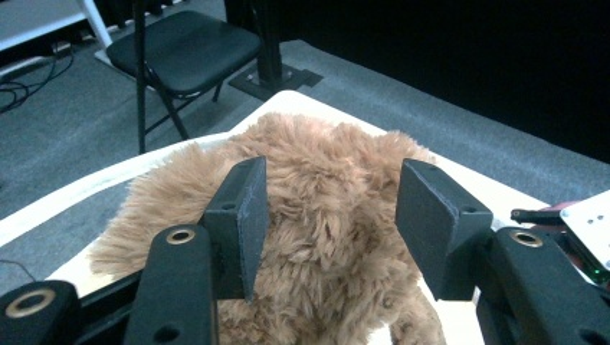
How far does the camera sit from pixel (158, 258)?
From the lens, pixel (158, 258) is about 6.0 cm away.
How far apart, point to point, are pixel (530, 155) and pixel (71, 210)?
distance from pixel (530, 155) to pixel (71, 210) is roughly 169.6 cm
Please tell me the depth of pixel (593, 84) as seen from the camera.
The camera sees pixel (593, 84) at a depth of 102.0 cm.
